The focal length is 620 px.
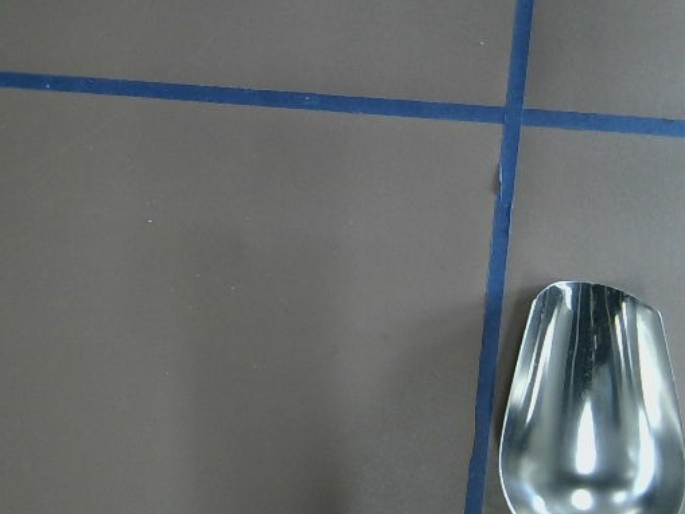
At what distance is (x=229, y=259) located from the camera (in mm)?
380

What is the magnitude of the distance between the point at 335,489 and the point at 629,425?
17.2 cm

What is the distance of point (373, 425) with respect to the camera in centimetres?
37.6

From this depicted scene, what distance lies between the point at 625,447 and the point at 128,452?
29.2 centimetres

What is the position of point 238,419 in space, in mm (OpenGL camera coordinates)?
(-64, -100, -380)

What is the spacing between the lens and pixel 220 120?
380 mm

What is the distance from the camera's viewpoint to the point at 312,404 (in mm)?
378

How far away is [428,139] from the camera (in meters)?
0.372

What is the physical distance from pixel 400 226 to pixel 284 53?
0.415ft

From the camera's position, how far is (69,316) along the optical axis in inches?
15.24

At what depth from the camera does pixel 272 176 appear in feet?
1.242

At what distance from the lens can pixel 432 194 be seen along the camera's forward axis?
37.2cm

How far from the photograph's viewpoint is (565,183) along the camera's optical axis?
0.367m

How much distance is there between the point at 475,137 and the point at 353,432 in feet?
0.627

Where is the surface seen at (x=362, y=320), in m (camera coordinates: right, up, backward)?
(0.012, -0.039, -0.375)

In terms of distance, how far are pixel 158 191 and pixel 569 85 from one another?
0.835ft

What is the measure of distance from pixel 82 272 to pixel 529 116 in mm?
288

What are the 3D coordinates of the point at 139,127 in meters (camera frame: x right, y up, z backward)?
(-0.126, 0.080, -0.383)
